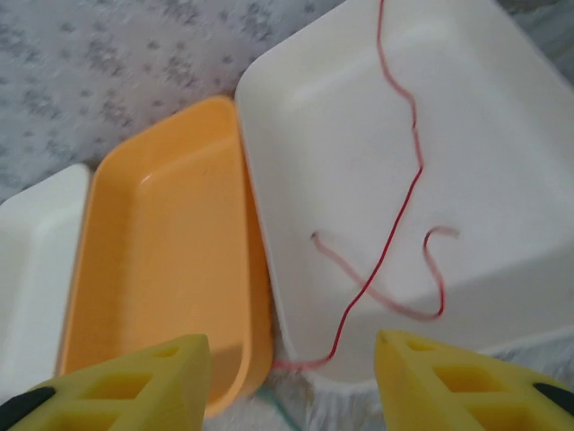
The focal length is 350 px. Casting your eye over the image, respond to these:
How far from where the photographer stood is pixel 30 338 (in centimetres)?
54.0

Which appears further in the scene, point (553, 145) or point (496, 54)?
point (496, 54)

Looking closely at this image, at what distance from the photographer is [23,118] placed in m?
0.456

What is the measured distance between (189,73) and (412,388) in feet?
1.502

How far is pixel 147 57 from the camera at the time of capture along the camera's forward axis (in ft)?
1.364

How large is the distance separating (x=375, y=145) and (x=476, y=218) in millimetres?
129

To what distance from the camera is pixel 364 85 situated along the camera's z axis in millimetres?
415

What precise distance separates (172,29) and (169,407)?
422 millimetres

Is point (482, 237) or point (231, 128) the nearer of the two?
point (482, 237)

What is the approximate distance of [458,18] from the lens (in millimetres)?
355

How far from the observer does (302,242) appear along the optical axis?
36.7 cm

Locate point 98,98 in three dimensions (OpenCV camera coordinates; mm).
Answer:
(-247, -152, 451)

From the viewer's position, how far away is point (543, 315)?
0.242 meters

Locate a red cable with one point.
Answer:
[419, 171]

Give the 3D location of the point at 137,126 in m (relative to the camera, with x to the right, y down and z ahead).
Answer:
(-0.217, -0.129, 0.502)

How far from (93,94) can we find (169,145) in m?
0.109

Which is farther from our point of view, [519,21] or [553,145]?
[519,21]

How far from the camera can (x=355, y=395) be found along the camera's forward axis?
0.990 feet
